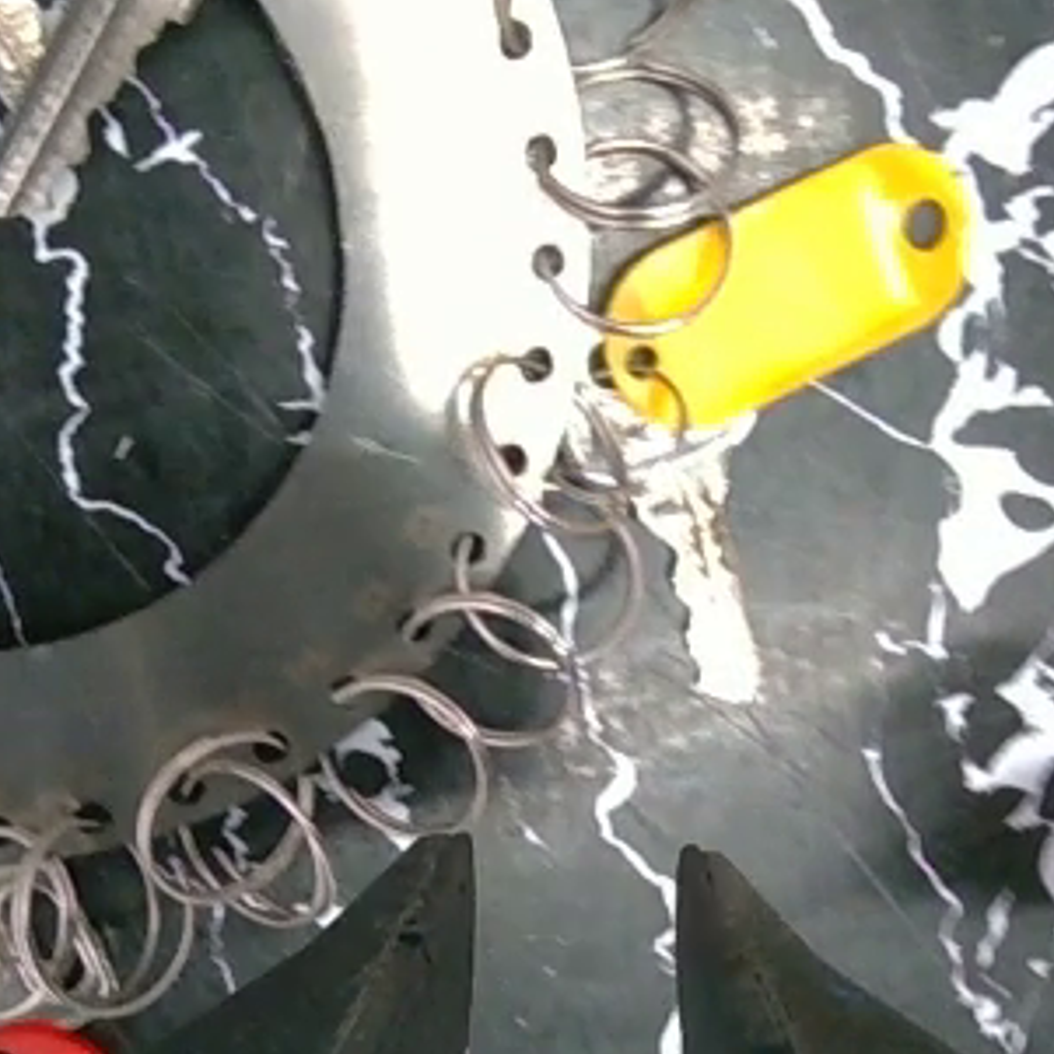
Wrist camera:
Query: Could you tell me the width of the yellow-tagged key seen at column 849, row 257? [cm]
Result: Around 2.2 cm.
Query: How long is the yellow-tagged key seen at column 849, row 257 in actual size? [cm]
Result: Around 4.7 cm.
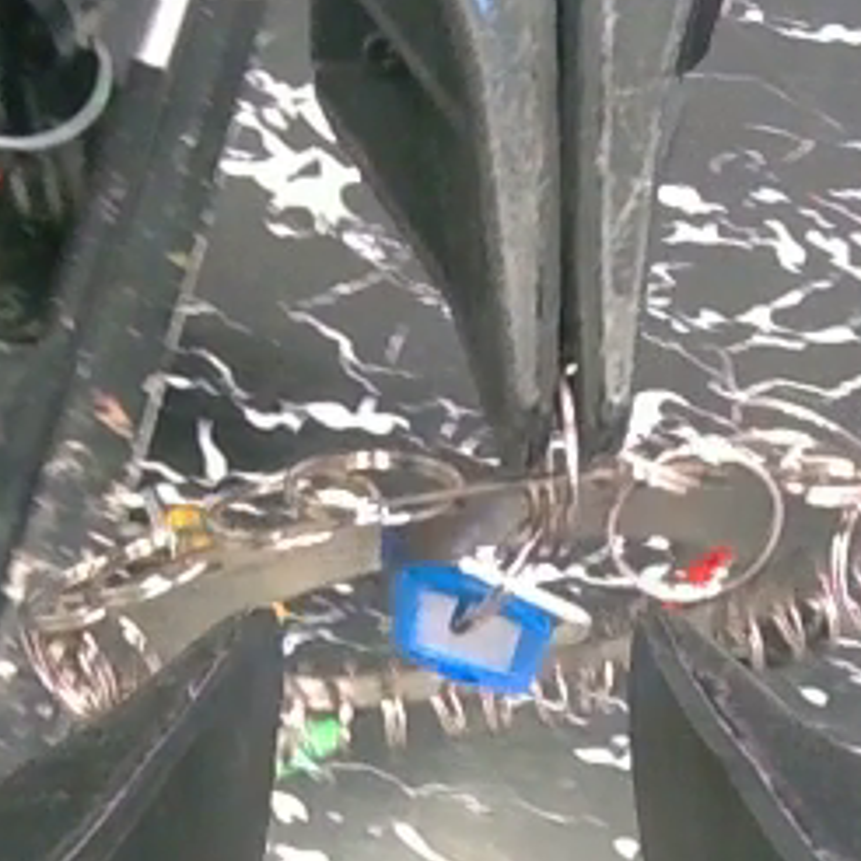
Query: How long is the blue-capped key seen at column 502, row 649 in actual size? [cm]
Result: Around 1.9 cm.
